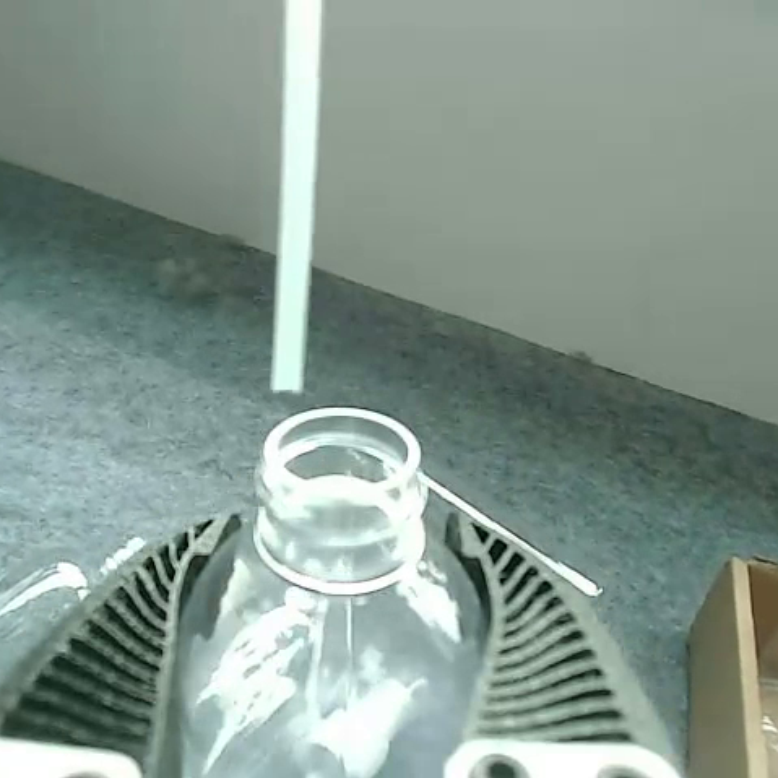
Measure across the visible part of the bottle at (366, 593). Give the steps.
True size ≈ 4.5 cm
Edges: (190, 593), (476, 593)
Size in pixels = 476 - 190 = 286 px
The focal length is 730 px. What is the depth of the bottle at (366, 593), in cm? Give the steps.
Distance = focal length · true size / size in pixels = 730 · 4.5 / 286 = 11.5 cm
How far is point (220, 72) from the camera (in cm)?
47.0
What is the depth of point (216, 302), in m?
0.445
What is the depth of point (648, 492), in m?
0.357
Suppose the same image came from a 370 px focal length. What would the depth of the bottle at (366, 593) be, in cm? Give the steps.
Distance = focal length · true size / size in pixels = 370 · 4.5 / 286 = 5.8 cm
